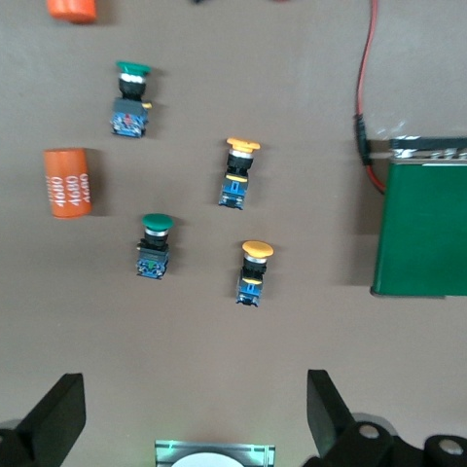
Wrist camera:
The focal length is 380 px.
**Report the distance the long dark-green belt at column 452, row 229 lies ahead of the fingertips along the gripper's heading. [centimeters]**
23.9 centimeters.

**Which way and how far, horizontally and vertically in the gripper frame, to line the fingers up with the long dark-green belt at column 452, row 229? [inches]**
Right: 10.0 inches; up: 2.0 inches.

